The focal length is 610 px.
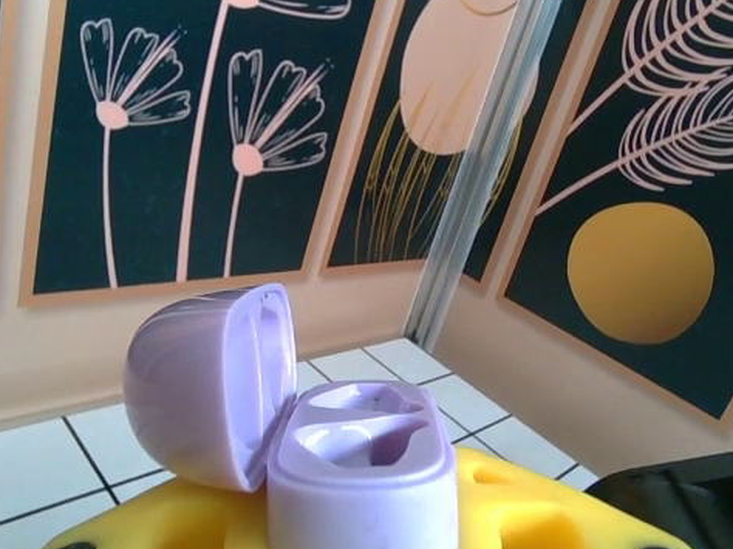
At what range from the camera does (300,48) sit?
1.969ft

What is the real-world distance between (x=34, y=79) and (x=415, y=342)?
0.662 meters

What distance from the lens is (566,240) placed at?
2.693ft

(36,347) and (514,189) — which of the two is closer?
(36,347)

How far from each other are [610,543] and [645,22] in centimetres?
80.3

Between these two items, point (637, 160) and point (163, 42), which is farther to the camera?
point (637, 160)

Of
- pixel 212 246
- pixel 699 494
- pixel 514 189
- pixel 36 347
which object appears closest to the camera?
pixel 699 494

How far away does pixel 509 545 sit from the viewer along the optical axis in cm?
7.2

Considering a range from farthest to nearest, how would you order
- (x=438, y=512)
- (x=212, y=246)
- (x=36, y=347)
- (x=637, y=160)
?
(x=637, y=160) > (x=212, y=246) > (x=36, y=347) > (x=438, y=512)

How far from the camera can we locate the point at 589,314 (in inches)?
31.77

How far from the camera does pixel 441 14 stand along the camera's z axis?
2.345ft

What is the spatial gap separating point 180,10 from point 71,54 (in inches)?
3.82

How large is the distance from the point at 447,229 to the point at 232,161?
0.404 m

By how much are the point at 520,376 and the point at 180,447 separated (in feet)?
2.816

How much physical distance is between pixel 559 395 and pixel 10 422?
0.656 meters

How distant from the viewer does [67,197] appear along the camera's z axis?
0.507 metres

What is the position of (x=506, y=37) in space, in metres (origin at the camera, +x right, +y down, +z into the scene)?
(0.190, -0.321, 0.819)

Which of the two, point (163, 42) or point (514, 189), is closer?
point (163, 42)

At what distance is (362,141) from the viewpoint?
2.366ft

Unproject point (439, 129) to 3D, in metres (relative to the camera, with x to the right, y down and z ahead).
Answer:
(0.098, -0.194, 0.811)

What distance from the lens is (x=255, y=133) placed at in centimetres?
61.0

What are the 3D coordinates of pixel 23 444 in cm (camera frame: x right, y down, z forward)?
(-29.2, 14.5, 51.8)

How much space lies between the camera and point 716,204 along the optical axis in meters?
0.694
